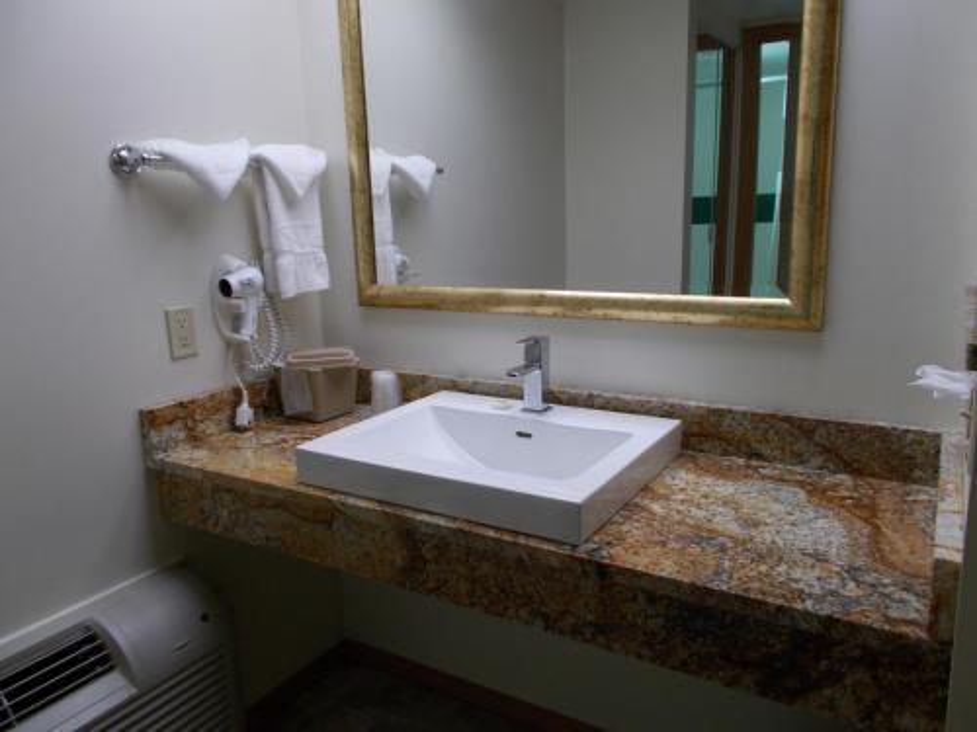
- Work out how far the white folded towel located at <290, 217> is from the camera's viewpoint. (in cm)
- 229.3 cm.
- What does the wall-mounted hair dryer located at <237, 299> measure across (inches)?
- 4.2 in.
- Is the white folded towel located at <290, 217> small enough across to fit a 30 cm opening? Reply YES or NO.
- YES.
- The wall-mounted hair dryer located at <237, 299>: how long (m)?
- 0.182 m.
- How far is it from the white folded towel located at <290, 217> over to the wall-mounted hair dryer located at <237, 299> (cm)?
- 22.0 cm.
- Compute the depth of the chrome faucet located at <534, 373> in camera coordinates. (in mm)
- 2136 mm.
